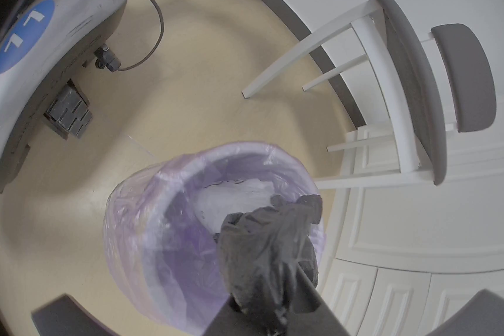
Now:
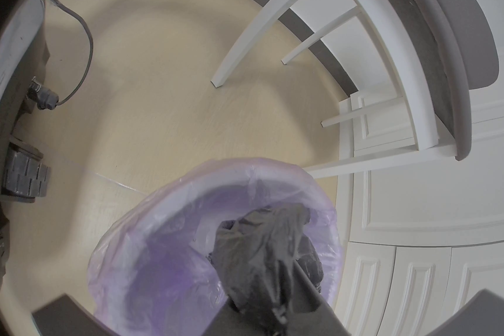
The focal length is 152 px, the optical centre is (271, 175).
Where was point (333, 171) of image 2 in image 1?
[329, 184]
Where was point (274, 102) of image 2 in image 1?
[289, 120]
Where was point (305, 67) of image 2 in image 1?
[322, 97]
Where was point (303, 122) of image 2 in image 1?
[310, 143]
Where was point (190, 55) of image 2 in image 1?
[229, 66]
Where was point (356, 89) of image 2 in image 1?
[364, 123]
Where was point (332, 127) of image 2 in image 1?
[336, 153]
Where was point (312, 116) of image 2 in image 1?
[320, 140]
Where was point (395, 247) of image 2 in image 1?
[377, 268]
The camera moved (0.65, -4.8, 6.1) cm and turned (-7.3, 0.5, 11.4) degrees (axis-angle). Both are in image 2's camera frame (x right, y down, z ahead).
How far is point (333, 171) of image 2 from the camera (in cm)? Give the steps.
Match in image 1: (329, 184)
Lens distortion: small
Without the rotation = (329, 184) rotated by (7.3, -0.5, -11.4) degrees = (327, 153)
Disparity in y = 153 - 171 = -18 px
Pixels from centre = 153 - 175 = -22 px
Depth = (focal length * move down - pixels from centre * move ahead) / disparity = (152 * (-4.8) - (-22) * 6.1) / (-18) = (-729.6 - (-134.2)) / (-18) = -595.4 / (-18) = 33.1 cm
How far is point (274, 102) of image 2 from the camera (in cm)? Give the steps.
Match in image 1: (289, 120)
Lens distortion: small
Without the rotation = (289, 120) rotated by (7.3, -0.5, -11.4) degrees = (275, 95)
Disparity in y = 95 - 102 = -7 px, too small to triangulate
Depth ≈ 48.0 cm
